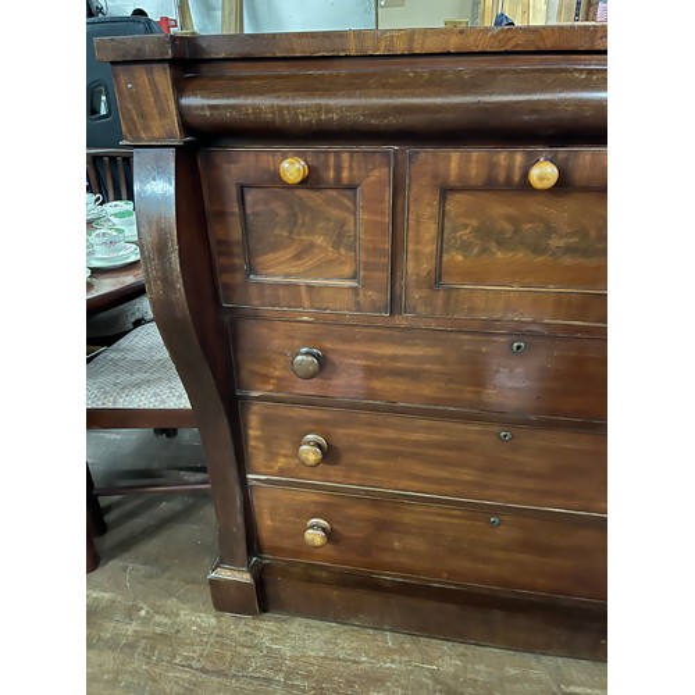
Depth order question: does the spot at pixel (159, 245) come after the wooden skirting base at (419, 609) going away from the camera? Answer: No.
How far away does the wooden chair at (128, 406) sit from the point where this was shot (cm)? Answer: 168.9 cm.
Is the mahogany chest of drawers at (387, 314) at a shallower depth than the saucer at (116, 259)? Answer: Yes.
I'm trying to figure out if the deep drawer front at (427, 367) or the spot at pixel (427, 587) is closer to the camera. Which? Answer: The deep drawer front at (427, 367).
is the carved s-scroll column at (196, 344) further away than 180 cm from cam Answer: No.
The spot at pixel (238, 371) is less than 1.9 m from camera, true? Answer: Yes.
